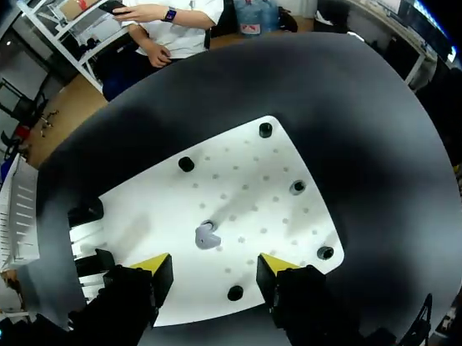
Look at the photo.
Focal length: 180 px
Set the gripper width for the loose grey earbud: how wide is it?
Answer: 1.4 centimetres.
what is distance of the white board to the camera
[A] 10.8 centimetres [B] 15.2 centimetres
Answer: [B] 15.2 centimetres
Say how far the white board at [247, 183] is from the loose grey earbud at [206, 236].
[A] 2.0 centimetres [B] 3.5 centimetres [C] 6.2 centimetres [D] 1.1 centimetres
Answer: [C] 6.2 centimetres
